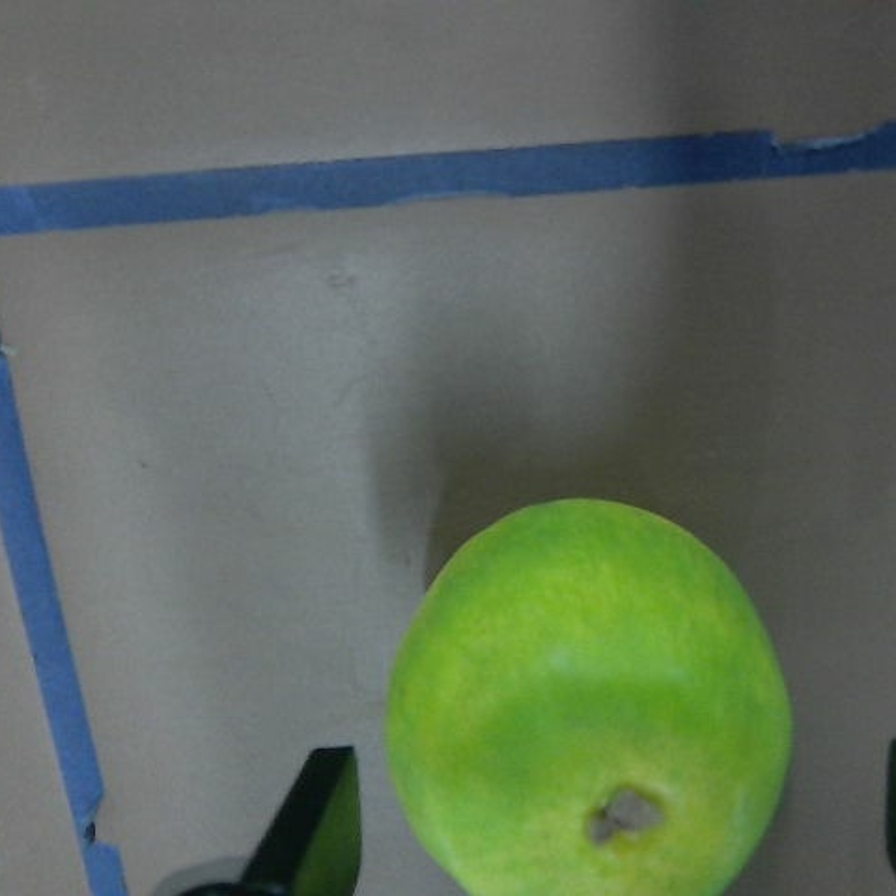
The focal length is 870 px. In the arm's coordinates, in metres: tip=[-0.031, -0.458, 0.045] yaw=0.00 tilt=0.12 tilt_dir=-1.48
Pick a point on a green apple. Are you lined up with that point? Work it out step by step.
Green apple: pixel (588, 704)
Where the gripper would land: (617, 761)
Error right in the image ≈ -0.005 m
Error up in the image ≈ 0.019 m
Image right, in the arm's axes = (cos(yaw), sin(yaw)) = (cos(0.00), sin(0.00)) = (1.000, 0.000)
Image up, in the arm's axes = (-sin(yaw), cos(yaw)) = (0.000, 1.000)
Move = error right × image right + error up × image up = -0.005 × (1.000, 0.000) + 0.019 × (0.000, 1.000) = (-0.005, 0.019) m
Target = tip + move = (-0.031, -0.458) + (-0.005, 0.019) = (-0.036, -0.439) m
Length of the move = √((-0.005)² + 0.019²) = 0.01965 m
Lined up (within 0.02 m)? 0.01965 < 0.02, so yes
